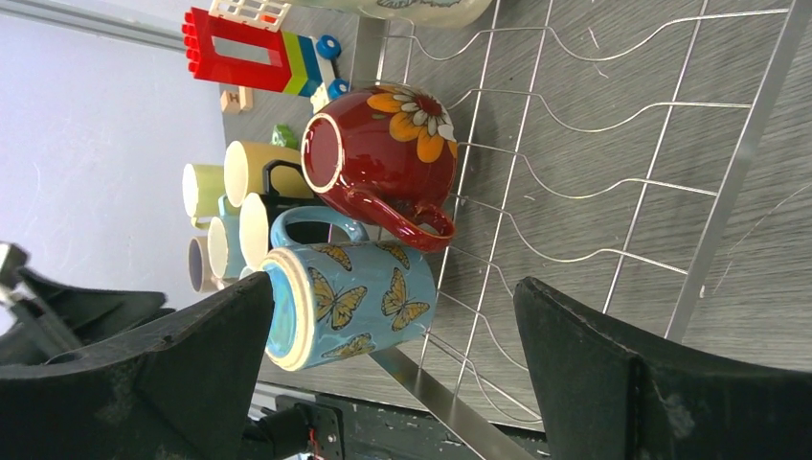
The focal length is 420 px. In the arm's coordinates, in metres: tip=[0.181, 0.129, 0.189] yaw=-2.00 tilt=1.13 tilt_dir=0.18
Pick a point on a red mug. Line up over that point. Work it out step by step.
Red mug: at (379, 144)
Where the gripper would land: (615, 255)
Error right in the image ≈ -0.104 m
Error up in the image ≈ 0.072 m
Image right, in the arm's axes = (cos(yaw), sin(yaw)) = (cos(-2.00), sin(-2.00)) = (-0.416, -0.909)
Image up, in the arm's axes = (-sin(yaw), cos(yaw)) = (0.909, -0.416)
Move = error right × image right + error up × image up = -0.104 × (-0.416, -0.909) + 0.072 × (0.909, -0.416) = (0.109, 0.065) m
Target = tip + move = (0.181, 0.129) + (0.109, 0.065) = (0.290, 0.194) m
Length of the move = √(0.109² + 0.065²) = 0.127 m
Lined up before moving (within 0.02 m)? 0.127 ≥ 0.02, so no
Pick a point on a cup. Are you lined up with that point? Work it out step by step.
Cup: at (249, 155)
Where the gripper would land: (615, 255)
Error right in the image ≈ -0.371 m
Error up in the image ≈ 0.097 m
Image right, in the arm's axes = (cos(yaw), sin(yaw)) = (cos(-2.00), sin(-2.00)) = (-0.416, -0.909)
Image up, in the arm's axes = (-sin(yaw), cos(yaw)) = (0.909, -0.416)
Move = error right × image right + error up × image up = -0.371 × (-0.416, -0.909) + 0.097 × (0.909, -0.416) = (0.243, 0.297) m
Target = tip + move = (0.181, 0.129) + (0.243, 0.297) = (0.424, 0.426) m
Length of the move = √(0.243² + 0.297²) = 0.384 m
Lined up (within 0.02 m)? 0.384 ≥ 0.02, so no
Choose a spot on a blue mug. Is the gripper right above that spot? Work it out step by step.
Blue mug: at (353, 287)
Where the gripper would land: (615, 255)
Error right in the image ≈ -0.113 m
Error up in the image ≈ -0.022 m
Image right, in the arm's axes = (cos(yaw), sin(yaw)) = (cos(-2.00), sin(-2.00)) = (-0.416, -0.909)
Image up, in the arm's axes = (-sin(yaw), cos(yaw)) = (0.909, -0.416)
Move = error right × image right + error up × image up = -0.113 × (-0.416, -0.909) + (-0.022) × (0.909, -0.416) = (0.027, 0.112) m
Target = tip + move = (0.181, 0.129) + (0.027, 0.112) = (0.208, 0.241) m
Length of the move = √(0.027² + 0.112²) = 0.115 m
Lined up (within 0.02 m)? 0.115 ≥ 0.02, so no
